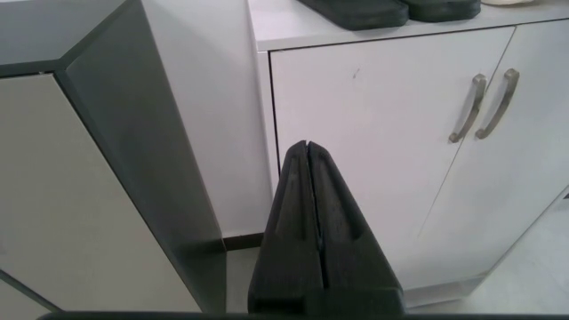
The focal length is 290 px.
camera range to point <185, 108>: 46.9 cm
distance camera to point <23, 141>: 23.6 cm
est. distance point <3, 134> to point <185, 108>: 25.7 cm
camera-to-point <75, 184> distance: 27.4 cm
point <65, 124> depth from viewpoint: 23.0 cm
